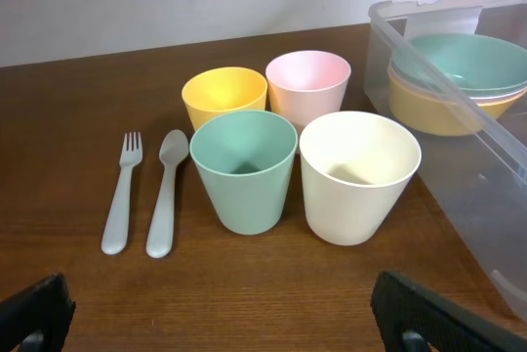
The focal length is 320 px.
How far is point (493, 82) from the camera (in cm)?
32.2
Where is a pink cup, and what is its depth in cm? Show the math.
Pixel: (307, 73)
Edges: (271, 105), (345, 60)
Size in the image = √((345 − 271)² + (105 − 60)²) = 87 px
Real size ≈ 7.9 cm
Distance = focal length × real size ÷ size in the image = 320 × 7.9 ÷ 87 = 29.1 cm
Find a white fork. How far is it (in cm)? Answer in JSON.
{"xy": [114, 234], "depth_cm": 28.4}
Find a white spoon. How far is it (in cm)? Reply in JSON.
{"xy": [173, 152], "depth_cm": 35.2}
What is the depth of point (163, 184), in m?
0.319
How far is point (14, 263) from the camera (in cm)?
28.2
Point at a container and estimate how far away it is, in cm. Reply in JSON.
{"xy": [476, 171], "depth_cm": 21.2}
